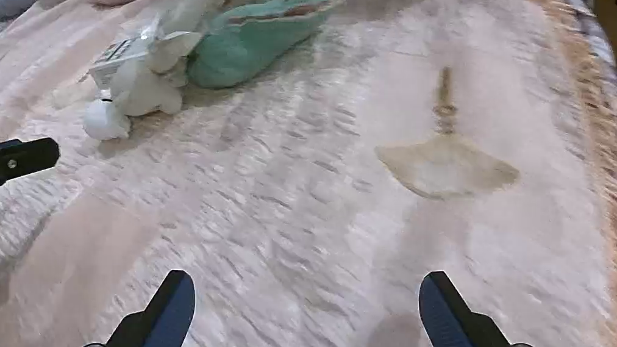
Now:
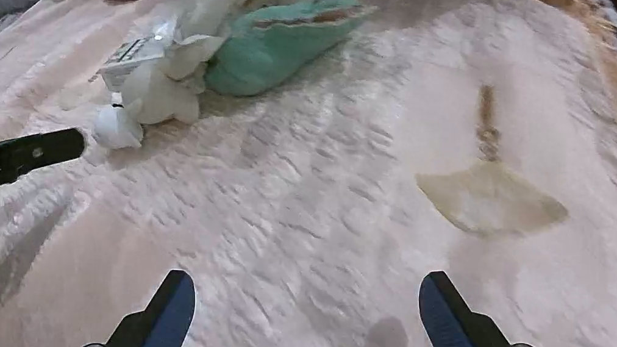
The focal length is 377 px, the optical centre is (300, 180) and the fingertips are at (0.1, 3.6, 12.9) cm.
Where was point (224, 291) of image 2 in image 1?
[202, 256]
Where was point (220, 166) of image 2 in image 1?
[200, 150]
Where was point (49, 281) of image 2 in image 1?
[44, 265]
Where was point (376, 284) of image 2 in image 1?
[337, 243]
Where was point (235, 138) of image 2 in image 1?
[214, 125]
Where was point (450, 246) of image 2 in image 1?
[408, 209]
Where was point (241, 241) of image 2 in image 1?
[218, 213]
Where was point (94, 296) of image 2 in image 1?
[87, 278]
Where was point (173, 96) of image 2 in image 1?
[157, 89]
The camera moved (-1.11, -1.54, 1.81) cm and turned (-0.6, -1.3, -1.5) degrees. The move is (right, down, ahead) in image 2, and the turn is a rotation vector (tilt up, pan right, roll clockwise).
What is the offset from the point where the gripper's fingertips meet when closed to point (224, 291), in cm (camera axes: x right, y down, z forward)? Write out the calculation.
Same point in image 1: (202, 256)
Lens distortion: small
Corrected for the turn = (202, 256) rotated by (0.6, 1.3, 1.5) degrees = (209, 249)
Shift in y = 249 - 291 = -42 px
Pixels from centre = 249 - 180 = 69 px
Depth = (focal length × move down - pixels from centre × move ahead) / shift = (377 × (-1.54) - 69 × 1.81) / (-42) = (-580.58 - 124.89) / (-42) = -705.47 / (-42) = 16.8 cm
Right of the camera ≈ -3.6 cm
Down from the camera ≈ 5.2 cm
Offset = (right, down, depth) - fingertips = (-3.6, 5.2, 16.8) - (0.1, 3.6, 12.9) = (-3.7, 1.6, 3.9) cm
Between the fingers? no
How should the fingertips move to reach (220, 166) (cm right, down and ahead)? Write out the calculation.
Same point in image 1: (200, 150)
Lens distortion: small
Corrected for the turn = (200, 150) rotated by (0.6, 1.3, 1.5) degrees = (210, 144)
Shift in y = 144 - 166 = -22 px
Pixels from centre = 144 - 180 = -36 px
Depth = (focal length × move down - pixels from centre × move ahead) / shift = (377 × (-1.54) - (-36) × 1.81) / (-22) = (-580.58 - (-65.16)) / (-22) = -515.42 / (-22) = 23.4 cm
Right of the camera = (x - centre x) × depth / focal length = (220 - 300) × 23.4 / 377 = -5.0 cm
Down from the camera = (y - centre y) × depth / focal length = (166 - 180) × 23.4 / 377 = -0.9 cm
Offset = (right, down, depth) - fingertips = (-5.0, -0.9, 23.4) - (0.1, 3.6, 12.9) = (-5.1, -4.5, 10.5) cm
Between the fingers? no
